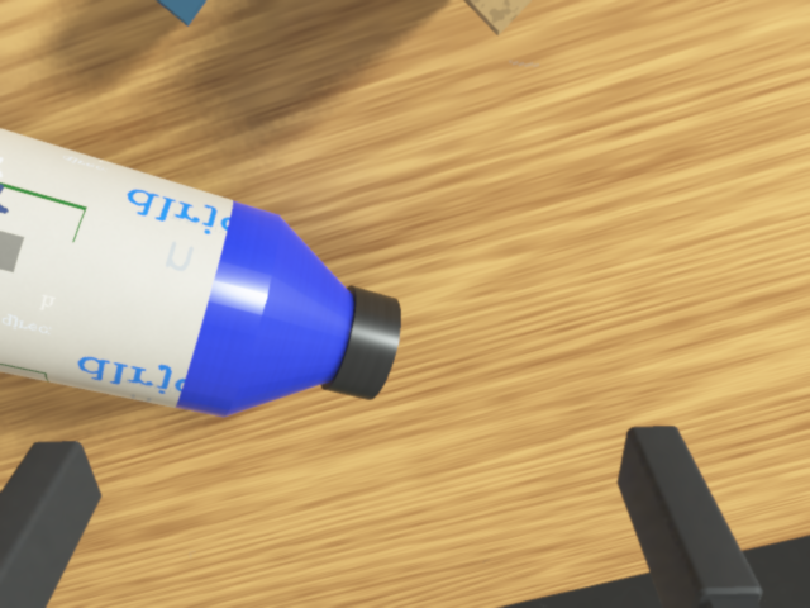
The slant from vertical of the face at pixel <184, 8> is 90°.
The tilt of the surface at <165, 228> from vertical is 22°.
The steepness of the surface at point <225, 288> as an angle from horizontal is 46°.
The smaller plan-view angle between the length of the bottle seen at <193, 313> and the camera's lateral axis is 23°.
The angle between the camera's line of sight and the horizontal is 52°.
